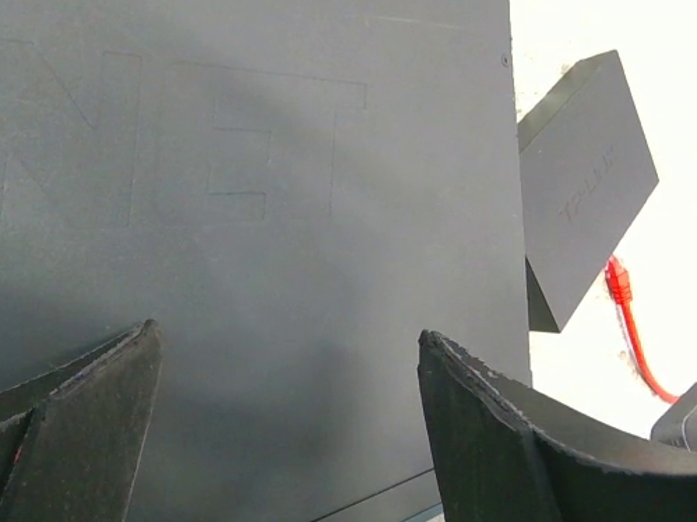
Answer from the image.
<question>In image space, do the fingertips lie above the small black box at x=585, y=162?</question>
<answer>no</answer>
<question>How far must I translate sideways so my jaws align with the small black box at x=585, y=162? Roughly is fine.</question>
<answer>166 mm right</answer>
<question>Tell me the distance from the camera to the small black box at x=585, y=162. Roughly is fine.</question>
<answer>319 mm</answer>
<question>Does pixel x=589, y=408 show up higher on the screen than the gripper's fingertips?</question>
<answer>no</answer>
